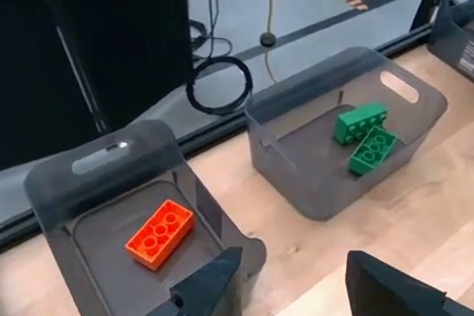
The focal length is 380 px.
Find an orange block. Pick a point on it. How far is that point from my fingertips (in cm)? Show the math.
Where the fingertips would meet: at (295, 274), depth ≈ 11.0 cm
Orange block: at (160, 232), depth ≈ 36.4 cm
Forward = object depth − fingertip depth = 36.4 − 11.0 = 25.4 cm
Right of the fingertips ≈ -10.7 cm
Down from the fingertips ≈ 0.4 cm
Straight-line distance = √(forward² + right² + down²) = √(25.4² + (-10.7)² + 0.4²) = 27.6 cm
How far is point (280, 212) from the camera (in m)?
0.411
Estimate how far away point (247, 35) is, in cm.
208.8
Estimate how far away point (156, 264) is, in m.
0.353
